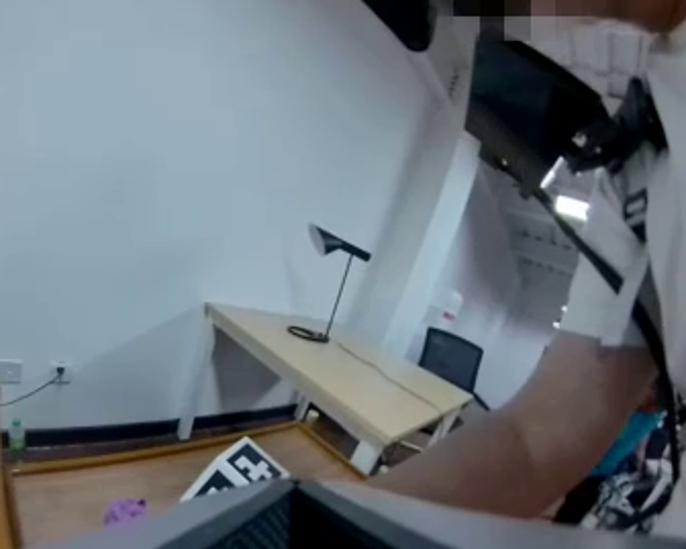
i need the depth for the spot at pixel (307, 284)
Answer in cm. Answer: Roughly 169.9 cm.
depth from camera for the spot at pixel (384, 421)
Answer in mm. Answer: Roughly 760 mm.
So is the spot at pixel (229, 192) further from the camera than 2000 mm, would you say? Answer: No.
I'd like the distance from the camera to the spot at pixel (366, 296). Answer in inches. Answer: Roughly 86.2 in.
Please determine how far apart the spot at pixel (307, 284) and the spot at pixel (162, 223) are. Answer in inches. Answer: Roughly 33.9 in.
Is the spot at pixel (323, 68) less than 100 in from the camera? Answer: Yes.
